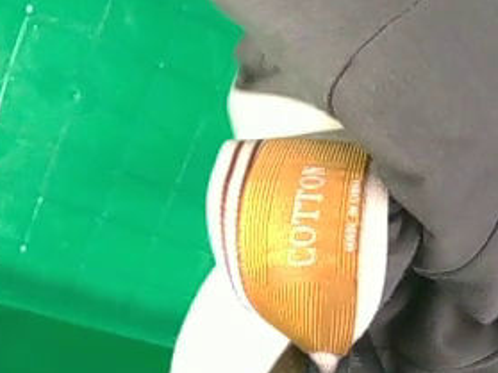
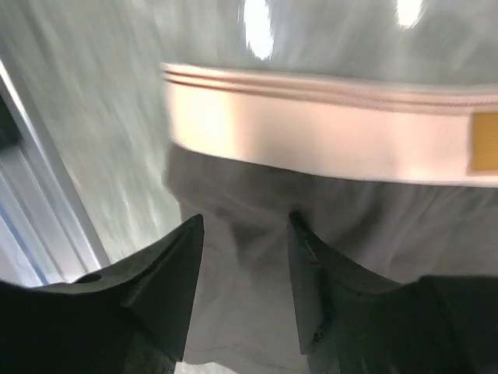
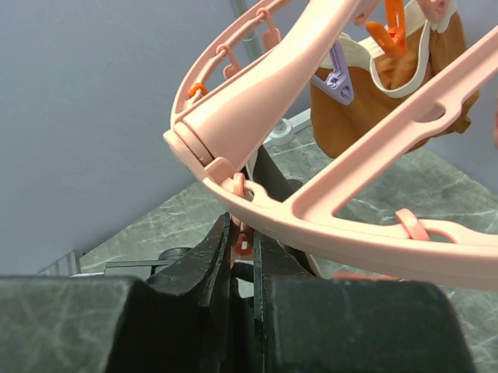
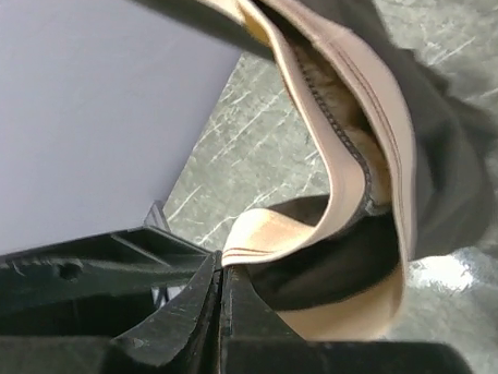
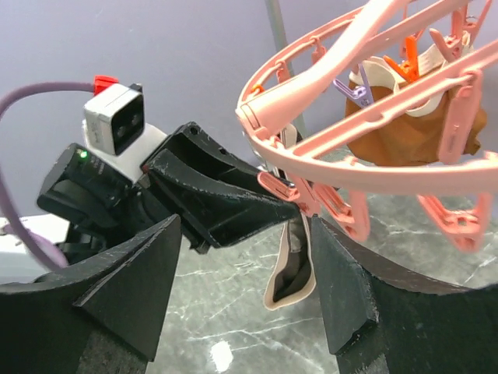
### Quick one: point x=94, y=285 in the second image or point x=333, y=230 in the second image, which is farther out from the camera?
point x=333, y=230 in the second image

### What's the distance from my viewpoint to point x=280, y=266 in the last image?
about 44.7 centimeters

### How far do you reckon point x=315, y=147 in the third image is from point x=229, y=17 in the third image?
about 29.8 centimeters

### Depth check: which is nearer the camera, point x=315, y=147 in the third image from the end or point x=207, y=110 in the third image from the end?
point x=207, y=110 in the third image from the end

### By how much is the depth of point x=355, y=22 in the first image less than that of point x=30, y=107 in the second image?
5.1 centimeters

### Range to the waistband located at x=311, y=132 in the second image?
about 13.6 centimeters

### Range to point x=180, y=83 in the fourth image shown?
about 60.1 centimeters

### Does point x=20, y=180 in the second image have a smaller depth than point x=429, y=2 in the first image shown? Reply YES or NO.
NO

